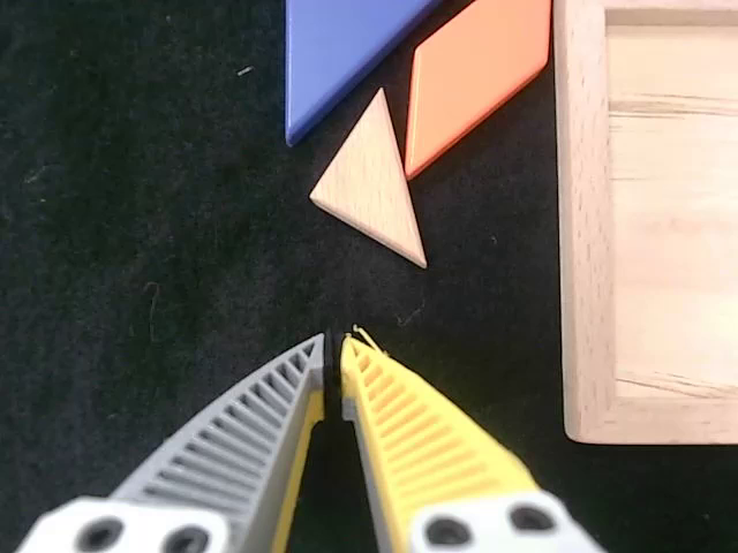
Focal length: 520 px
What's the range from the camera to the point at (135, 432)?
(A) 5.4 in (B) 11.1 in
A
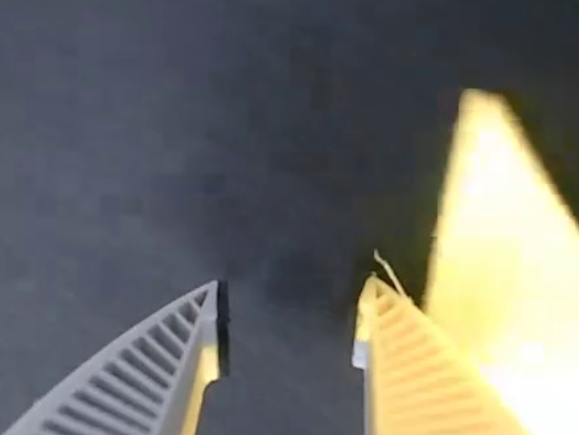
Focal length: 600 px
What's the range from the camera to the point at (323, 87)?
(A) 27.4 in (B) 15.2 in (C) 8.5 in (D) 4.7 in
D
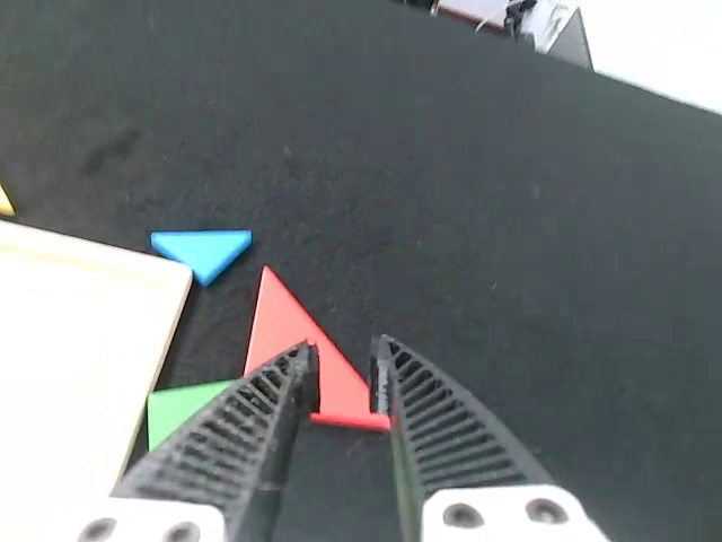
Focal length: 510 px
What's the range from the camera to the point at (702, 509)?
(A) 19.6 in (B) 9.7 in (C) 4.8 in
B
